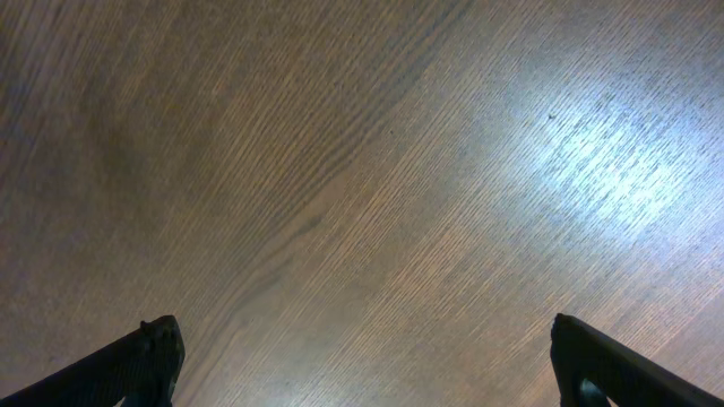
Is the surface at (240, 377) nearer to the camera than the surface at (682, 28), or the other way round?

the surface at (682, 28)

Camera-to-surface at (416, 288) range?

26.3 cm

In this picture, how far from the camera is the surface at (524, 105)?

22.6 cm

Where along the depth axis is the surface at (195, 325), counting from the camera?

26.5 cm

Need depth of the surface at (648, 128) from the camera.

23.3 cm

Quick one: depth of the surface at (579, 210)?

24.9 cm

